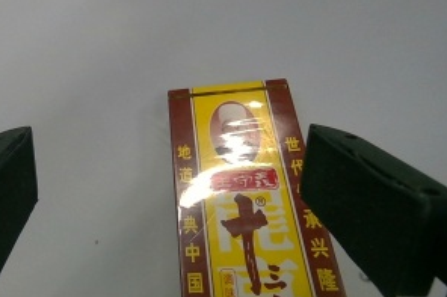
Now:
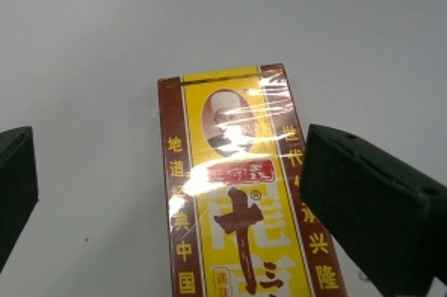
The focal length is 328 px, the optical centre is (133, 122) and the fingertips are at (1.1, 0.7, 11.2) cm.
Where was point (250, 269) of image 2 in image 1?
[255, 270]
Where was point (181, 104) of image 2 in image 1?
[191, 115]
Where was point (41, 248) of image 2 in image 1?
[50, 249]
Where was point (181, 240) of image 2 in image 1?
[190, 242]
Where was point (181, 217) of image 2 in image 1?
[190, 221]
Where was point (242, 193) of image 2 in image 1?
[247, 199]
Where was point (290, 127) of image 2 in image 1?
[293, 138]
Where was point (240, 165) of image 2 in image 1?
[246, 172]
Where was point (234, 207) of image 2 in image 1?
[240, 212]
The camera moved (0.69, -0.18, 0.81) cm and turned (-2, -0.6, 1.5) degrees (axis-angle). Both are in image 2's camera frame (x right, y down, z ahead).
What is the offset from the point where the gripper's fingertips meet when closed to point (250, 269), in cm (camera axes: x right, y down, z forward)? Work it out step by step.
Match in image 1: (255, 270)
Lens distortion: small
Corrected for the turn = (255, 270) rotated by (2, 0.6, -1.5) degrees = (261, 254)
Shift in y = 254 − 269 = -15 px
Pixels from centre = 254 − 122 = 132 px
Depth = (focal length × move down − pixels from centre × move ahead) / shift = (328 × (-0.18) − 132 × 0.81) / (-15) = (-59.04 − 106.92) / (-15) = -165.96 / (-15) = 11.1 cm
Right of the camera = (x − centre x) × depth / focal length = (250 − 133) × 11.1 / 328 = 4.0 cm
Down from the camera = (y − centre y) × depth / focal length = (269 − 122) × 11.1 / 328 = 5.0 cm
From the fingertips = (right, down, depth) − fingertips = (4.0, 5.0, 11.1) − (1.1, 0.7, 11.2) = (2.9, 4.3, -0.1) cm
Would the fingertips close on that exact spot? no
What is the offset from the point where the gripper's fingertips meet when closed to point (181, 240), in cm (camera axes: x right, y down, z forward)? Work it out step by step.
Match in image 1: (190, 242)
Lens distortion: small
Corrected for the turn = (190, 242) rotated by (2, 0.6, -1.5) degrees = (196, 228)
Shift in x = 196 − 181 = 15 px
Pixels from centre = 196 − 133 = 63 px
Depth = (focal length × move right − pixels from centre × move ahead) / shift = (328 × 0.69 − 63 × 0.81) / 15 = (226.32 − 51.03) / 15 = 175.29 / 15 = 11.7 cm
Right of the camera = (x − centre x) × depth / focal length = (181 − 133) × 11.7 / 328 = 1.7 cm
Down from the camera = (y − centre y) × depth / focal length = (240 − 122) × 11.7 / 328 = 4.2 cm
From the fingertips = (right, down, depth) − fingertips = (1.7, 4.2, 11.7) − (1.1, 0.7, 11.2) = (0.6, 3.5, 0.5) cm
Would the fingertips close on that exact spot? no
